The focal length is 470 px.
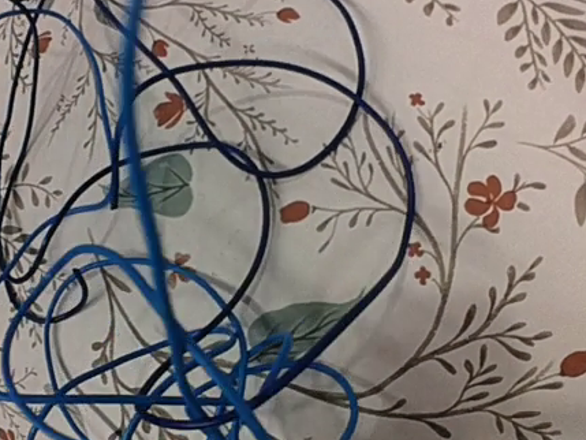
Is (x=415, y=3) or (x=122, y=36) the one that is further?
(x=122, y=36)

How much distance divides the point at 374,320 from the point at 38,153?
0.424 feet

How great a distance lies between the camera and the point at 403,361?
0.363 feet

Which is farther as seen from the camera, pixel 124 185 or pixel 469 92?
pixel 124 185

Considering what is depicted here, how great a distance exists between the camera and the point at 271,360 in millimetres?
119

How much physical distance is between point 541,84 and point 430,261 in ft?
0.190

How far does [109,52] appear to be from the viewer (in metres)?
0.150

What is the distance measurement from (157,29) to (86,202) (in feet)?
0.209

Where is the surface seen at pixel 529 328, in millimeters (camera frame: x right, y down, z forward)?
(59, 26, 104)

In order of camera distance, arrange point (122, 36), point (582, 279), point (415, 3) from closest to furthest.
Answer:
1. point (582, 279)
2. point (415, 3)
3. point (122, 36)

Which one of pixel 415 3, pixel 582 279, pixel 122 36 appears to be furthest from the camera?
pixel 122 36

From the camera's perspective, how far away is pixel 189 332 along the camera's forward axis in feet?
0.413

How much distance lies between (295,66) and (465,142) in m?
0.052

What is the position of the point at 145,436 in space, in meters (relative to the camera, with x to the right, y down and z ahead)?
(-0.044, 0.065, 0.125)

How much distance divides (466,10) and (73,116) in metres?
0.134

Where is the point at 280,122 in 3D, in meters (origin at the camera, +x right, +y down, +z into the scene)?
(-0.003, -0.027, 0.129)

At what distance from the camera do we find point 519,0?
11.6 centimetres

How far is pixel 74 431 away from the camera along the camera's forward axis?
0.130m

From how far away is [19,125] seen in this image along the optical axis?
158mm

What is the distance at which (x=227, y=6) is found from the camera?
0.460 ft

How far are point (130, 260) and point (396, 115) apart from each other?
0.288ft

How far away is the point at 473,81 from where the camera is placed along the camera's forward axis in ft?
0.383

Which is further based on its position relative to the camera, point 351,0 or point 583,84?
point 351,0
